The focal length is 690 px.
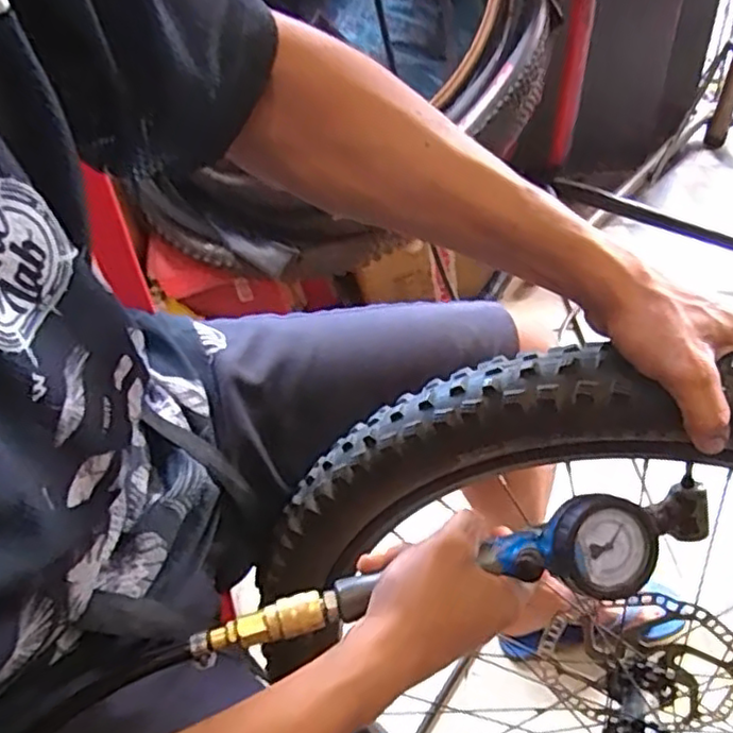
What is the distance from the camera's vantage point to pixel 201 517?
0.496m

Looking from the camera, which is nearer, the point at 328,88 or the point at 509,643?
the point at 328,88

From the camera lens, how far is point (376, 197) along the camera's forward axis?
15.76 inches

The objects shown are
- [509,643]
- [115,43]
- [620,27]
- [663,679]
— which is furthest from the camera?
[620,27]

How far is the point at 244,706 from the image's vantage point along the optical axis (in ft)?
1.150

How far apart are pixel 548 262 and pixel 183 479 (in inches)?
10.84

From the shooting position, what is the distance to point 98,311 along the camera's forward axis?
0.359 metres

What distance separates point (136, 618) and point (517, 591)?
231 millimetres

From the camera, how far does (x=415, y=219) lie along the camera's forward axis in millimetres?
403

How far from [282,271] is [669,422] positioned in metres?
0.892

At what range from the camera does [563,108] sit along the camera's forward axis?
1.501m

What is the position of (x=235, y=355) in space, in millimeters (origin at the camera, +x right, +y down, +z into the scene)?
(-97, -6, 577)

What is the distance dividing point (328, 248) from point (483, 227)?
0.852 m

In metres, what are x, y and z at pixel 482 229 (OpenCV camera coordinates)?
(0.069, -0.077, 0.395)

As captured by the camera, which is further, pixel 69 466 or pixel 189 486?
pixel 189 486

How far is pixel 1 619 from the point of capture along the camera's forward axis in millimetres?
341

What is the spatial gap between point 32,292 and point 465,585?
0.249 metres

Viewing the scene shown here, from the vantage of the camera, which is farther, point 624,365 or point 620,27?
point 620,27

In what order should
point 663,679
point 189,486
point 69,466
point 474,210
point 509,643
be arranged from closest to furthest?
point 69,466, point 474,210, point 189,486, point 663,679, point 509,643

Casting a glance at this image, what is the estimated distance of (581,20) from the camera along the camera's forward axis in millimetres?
1325

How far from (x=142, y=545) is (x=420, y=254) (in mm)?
890

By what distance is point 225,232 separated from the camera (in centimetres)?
121.9

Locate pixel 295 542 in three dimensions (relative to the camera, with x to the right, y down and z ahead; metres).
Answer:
(-0.051, 0.140, 0.549)
